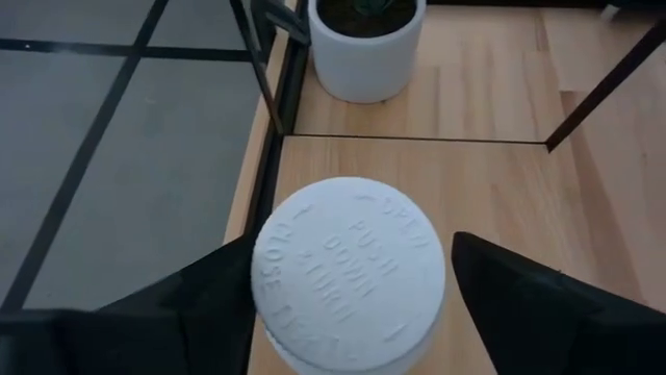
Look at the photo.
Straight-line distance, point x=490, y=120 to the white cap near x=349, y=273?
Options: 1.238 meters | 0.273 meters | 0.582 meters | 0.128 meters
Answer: 0.273 meters
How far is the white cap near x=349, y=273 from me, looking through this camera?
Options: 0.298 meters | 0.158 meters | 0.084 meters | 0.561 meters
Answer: 0.084 meters
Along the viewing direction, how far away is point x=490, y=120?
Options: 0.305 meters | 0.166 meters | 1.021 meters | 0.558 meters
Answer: 0.305 meters
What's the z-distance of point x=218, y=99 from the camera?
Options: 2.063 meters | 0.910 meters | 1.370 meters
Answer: 1.370 meters
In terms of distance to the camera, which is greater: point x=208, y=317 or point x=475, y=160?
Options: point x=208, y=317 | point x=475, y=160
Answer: point x=475, y=160
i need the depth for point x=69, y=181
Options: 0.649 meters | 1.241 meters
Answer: 1.241 meters
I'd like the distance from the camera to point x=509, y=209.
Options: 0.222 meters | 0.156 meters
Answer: 0.222 meters
